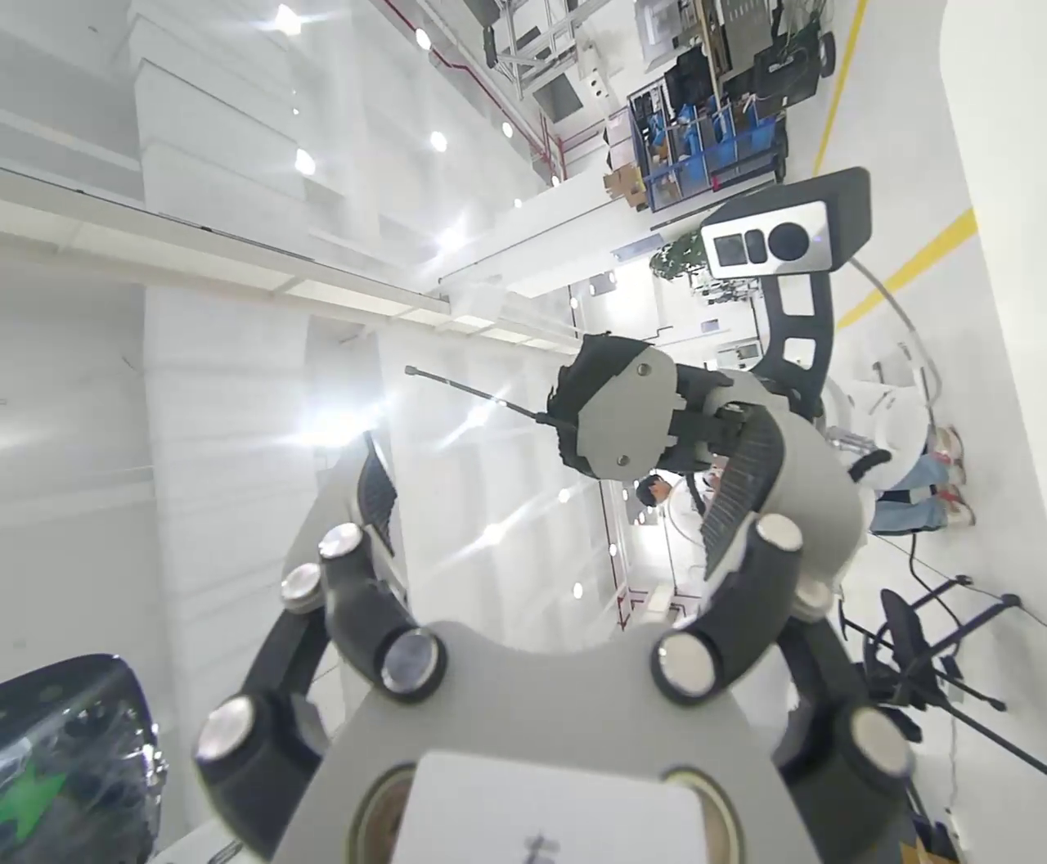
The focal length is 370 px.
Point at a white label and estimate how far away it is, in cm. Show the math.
Position in the image: (470, 808)
Opposite edges: (406, 807), (700, 807)
Apparent size = 700 - 406 = 294 px
True size ≈ 3.6 cm
Depth = focal length × true size / apparent size = 370 × 3.6 / 294 = 4.5 cm
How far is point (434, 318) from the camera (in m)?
5.343
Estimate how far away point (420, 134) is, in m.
5.395
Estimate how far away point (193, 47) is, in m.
3.268
